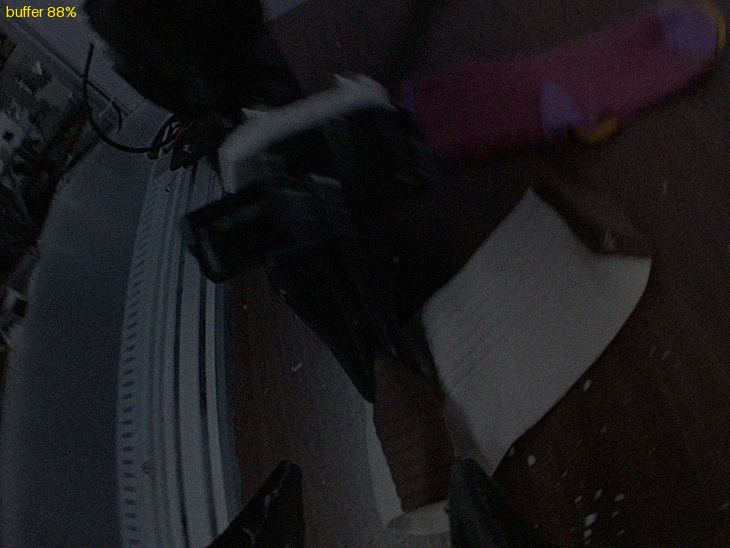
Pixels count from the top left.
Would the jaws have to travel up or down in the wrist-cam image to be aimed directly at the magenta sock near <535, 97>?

Up.

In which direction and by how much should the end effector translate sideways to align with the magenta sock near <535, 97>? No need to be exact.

0.10 metres to the right.

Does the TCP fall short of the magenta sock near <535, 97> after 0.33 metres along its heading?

No.

